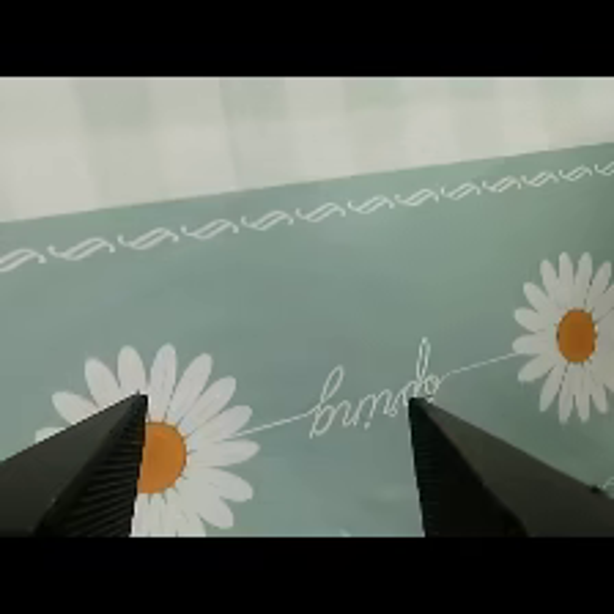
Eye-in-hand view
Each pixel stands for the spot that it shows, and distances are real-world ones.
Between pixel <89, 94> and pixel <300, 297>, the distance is 157 millimeters.
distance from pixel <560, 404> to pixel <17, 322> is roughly 363 millimeters
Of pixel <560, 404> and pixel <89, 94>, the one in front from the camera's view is pixel <89, 94>.
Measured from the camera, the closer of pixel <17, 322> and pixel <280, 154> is pixel <17, 322>.
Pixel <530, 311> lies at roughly 457 millimeters from the camera.
